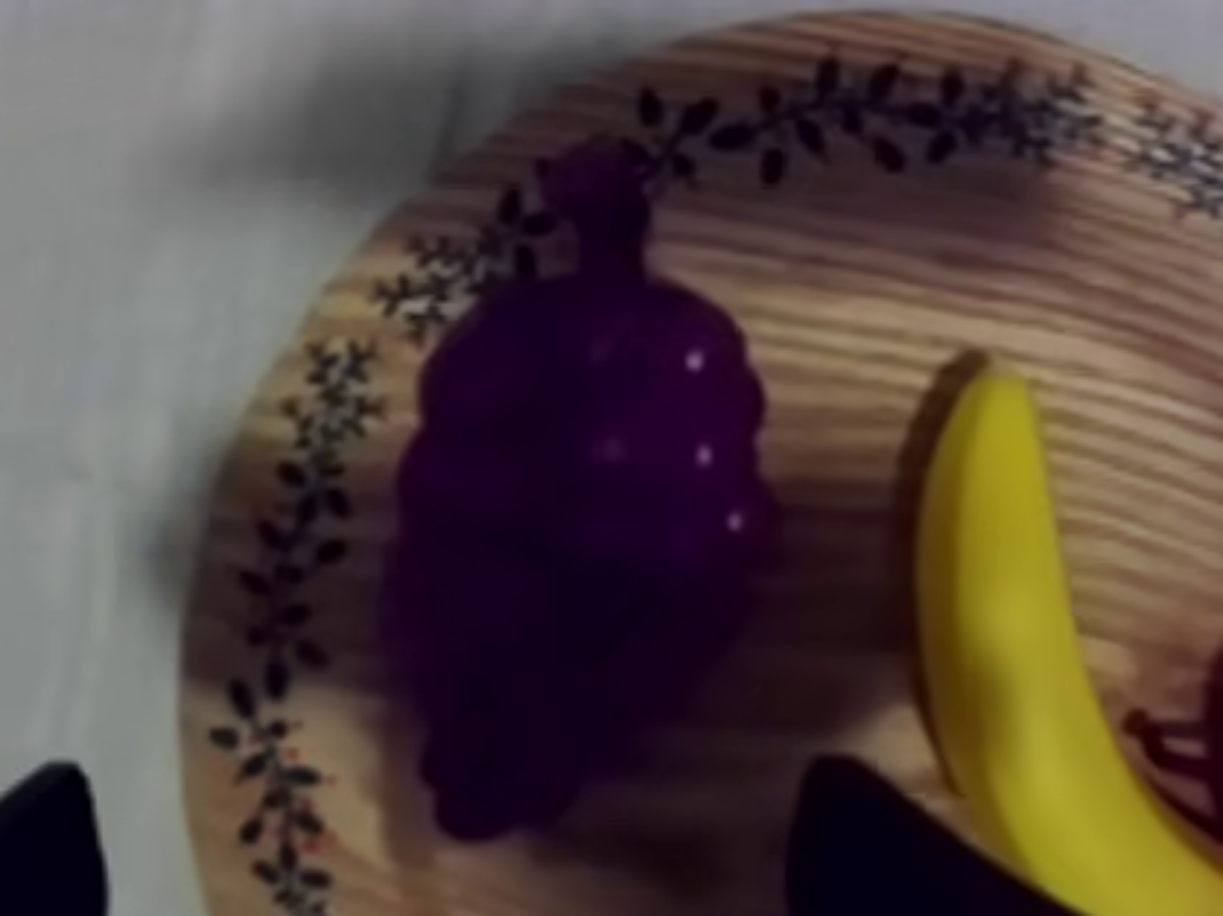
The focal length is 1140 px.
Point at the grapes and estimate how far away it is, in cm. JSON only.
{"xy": [585, 541], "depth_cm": 18.0}
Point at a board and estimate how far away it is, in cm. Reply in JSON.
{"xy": [1110, 266], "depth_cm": 18.9}
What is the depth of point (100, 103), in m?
0.244
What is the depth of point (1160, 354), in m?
0.191
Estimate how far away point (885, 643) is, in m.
0.215
